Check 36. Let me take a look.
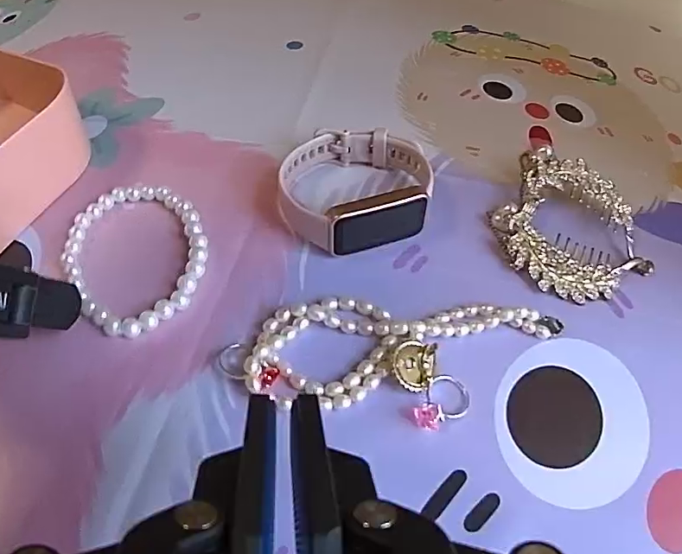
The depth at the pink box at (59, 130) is 21.6 cm.
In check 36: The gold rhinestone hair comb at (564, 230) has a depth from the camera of 23.0 cm.
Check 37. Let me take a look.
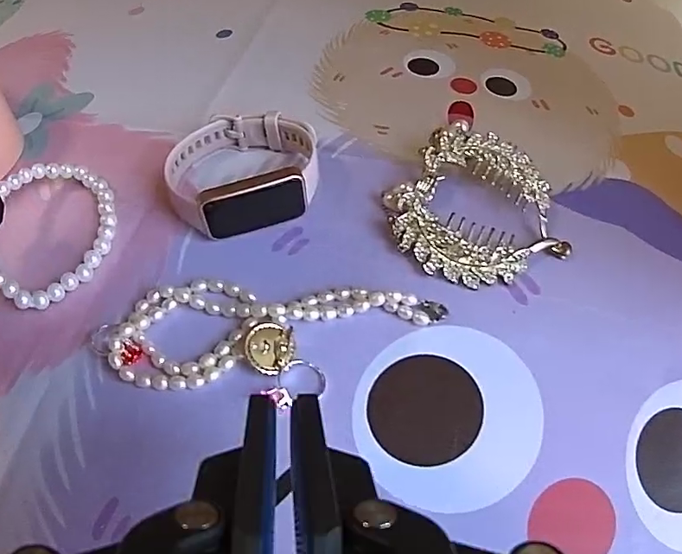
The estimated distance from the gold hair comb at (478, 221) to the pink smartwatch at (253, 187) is 9.5 cm.
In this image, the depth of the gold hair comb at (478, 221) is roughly 21.9 cm.
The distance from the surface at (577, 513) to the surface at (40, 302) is 22.2 cm.
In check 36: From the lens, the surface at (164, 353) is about 19.0 cm away.
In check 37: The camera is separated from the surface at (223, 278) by 20.5 cm.
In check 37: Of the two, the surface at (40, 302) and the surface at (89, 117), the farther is the surface at (89, 117).
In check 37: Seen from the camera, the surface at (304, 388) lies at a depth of 18.0 cm.
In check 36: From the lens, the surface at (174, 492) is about 16.1 cm away.
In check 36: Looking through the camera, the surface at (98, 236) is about 22.1 cm away.
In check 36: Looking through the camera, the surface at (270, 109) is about 27.3 cm away.
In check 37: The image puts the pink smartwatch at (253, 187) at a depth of 19.8 cm.
